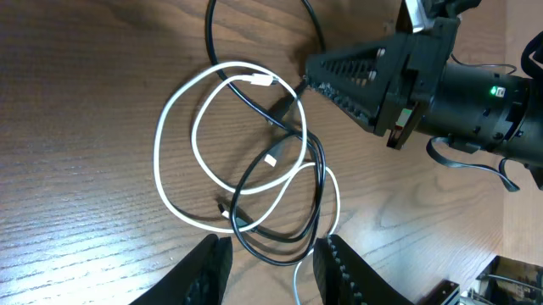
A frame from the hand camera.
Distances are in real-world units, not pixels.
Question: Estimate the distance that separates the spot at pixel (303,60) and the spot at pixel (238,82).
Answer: 7.8 centimeters.

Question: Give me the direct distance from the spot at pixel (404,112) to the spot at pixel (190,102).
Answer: 15.2 centimeters.

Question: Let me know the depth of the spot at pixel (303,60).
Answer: 26.9 centimeters.

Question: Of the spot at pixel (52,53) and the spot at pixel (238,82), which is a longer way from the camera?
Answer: The spot at pixel (238,82).

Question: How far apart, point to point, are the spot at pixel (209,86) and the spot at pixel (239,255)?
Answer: 14.2 centimeters.

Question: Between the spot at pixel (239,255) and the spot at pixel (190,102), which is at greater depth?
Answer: The spot at pixel (239,255).

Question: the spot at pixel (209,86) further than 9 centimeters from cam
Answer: Yep.

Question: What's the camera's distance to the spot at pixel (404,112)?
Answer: 19.0 centimeters.

